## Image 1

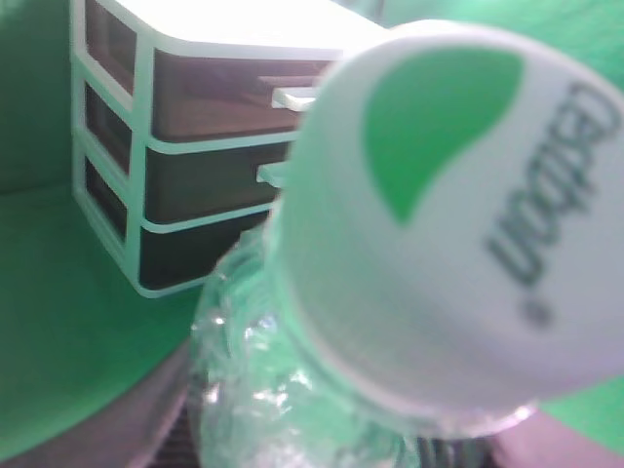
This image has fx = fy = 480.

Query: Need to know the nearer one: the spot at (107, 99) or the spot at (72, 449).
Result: The spot at (72, 449).
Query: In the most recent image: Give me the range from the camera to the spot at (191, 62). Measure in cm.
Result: 42.3 cm.
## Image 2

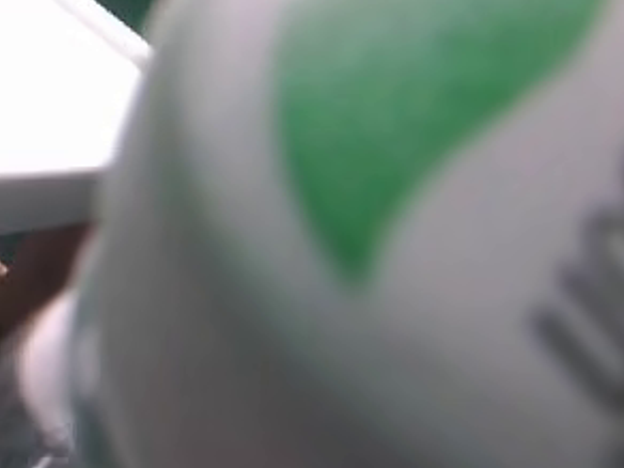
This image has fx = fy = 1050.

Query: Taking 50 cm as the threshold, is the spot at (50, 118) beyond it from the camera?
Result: Nope.
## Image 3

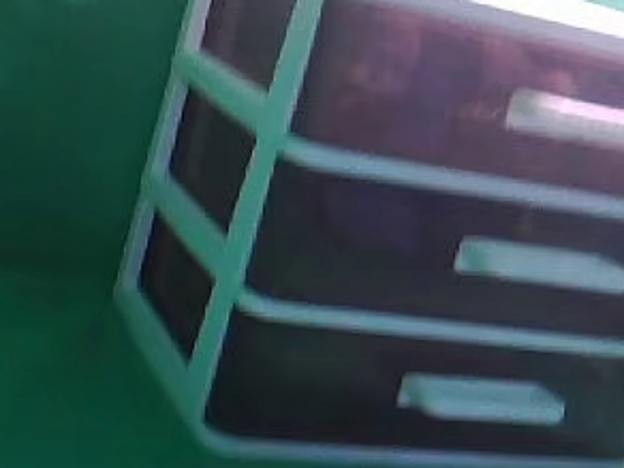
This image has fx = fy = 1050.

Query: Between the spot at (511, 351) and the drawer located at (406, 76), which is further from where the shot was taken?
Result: The spot at (511, 351).
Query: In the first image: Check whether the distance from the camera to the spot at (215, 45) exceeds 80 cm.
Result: Nope.
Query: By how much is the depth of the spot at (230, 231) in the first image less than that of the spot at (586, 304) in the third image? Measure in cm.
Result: 12.2 cm.
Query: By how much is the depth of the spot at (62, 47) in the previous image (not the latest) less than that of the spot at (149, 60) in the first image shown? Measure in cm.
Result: 10.7 cm.
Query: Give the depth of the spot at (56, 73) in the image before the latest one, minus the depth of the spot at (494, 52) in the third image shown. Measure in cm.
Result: -31.2 cm.
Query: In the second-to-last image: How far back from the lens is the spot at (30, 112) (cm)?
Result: 24.6 cm.
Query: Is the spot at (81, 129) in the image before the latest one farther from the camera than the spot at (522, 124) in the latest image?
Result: Nope.
